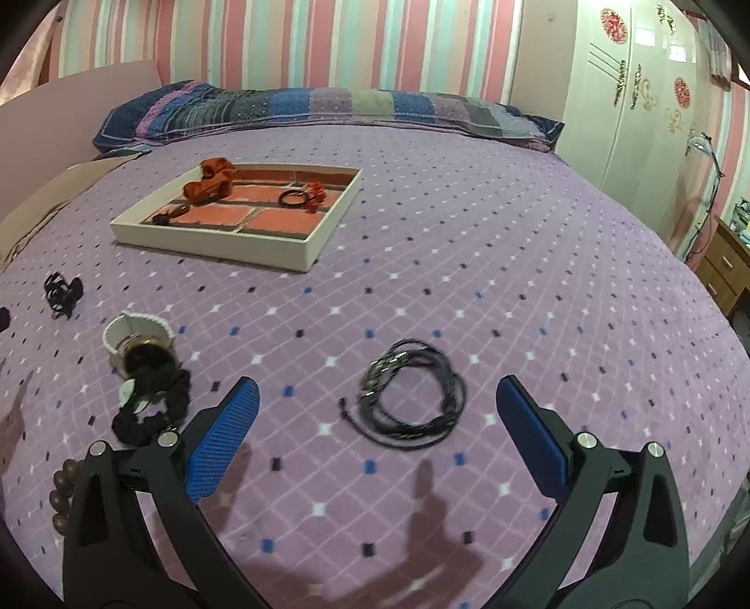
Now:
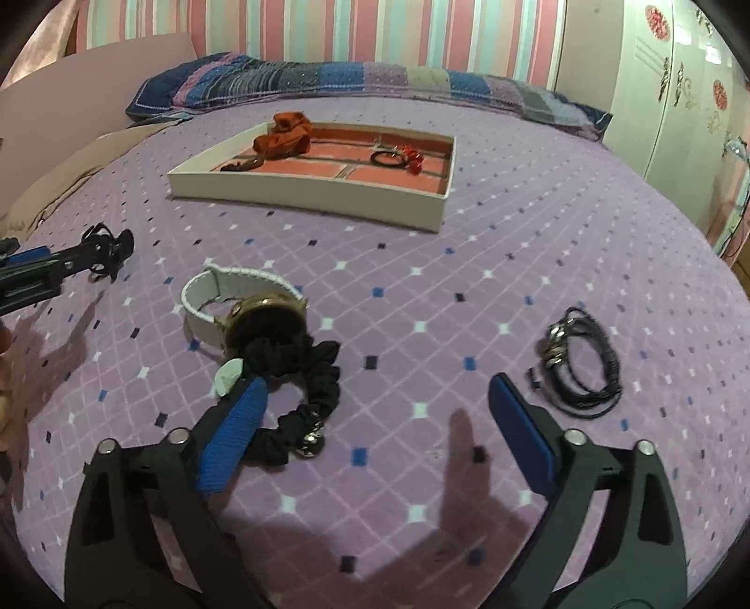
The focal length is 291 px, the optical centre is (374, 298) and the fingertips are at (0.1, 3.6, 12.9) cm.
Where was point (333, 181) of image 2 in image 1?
[223, 233]
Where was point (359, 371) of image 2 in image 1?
[207, 392]
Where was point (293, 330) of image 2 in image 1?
[163, 362]
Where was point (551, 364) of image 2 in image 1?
[363, 396]
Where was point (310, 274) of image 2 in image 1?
[194, 315]
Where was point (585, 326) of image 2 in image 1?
[427, 357]
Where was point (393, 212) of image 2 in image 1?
[268, 257]
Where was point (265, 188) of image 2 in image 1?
[177, 239]
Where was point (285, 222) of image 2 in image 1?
[188, 270]
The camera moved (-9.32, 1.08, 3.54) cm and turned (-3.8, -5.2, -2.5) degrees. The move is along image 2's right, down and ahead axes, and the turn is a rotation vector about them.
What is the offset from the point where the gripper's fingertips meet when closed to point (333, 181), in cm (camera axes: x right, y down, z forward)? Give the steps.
In image 1: (223, 233)
Lens distortion: too large to triangulate
Depth by eye ≈ 23.1 cm
Right of the camera ≈ -3.5 cm
Down from the camera ≈ -10.0 cm
Offset = (right, down, depth) - fingertips = (-3.5, -10.0, 23.1) - (0.1, 3.6, 12.9) = (-3.6, -13.6, 10.2) cm
Between the fingers? no
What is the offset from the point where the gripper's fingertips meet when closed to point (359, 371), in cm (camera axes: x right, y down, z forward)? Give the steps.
In image 1: (207, 392)
Lens distortion: too large to triangulate
Depth by eye ≈ 14.4 cm
Right of the camera = (x - centre x) * depth / focal length = (359 - 374) * 14.4 / 291 = -0.7 cm
Down from the camera = (y - centre y) * depth / focal length = (371 - 298) * 14.4 / 291 = 3.6 cm
Offset = (right, down, depth) - fingertips = (-0.7, 3.6, 14.4) - (0.1, 3.6, 12.9) = (-0.8, 0.0, 1.5) cm
Between the fingers? maybe
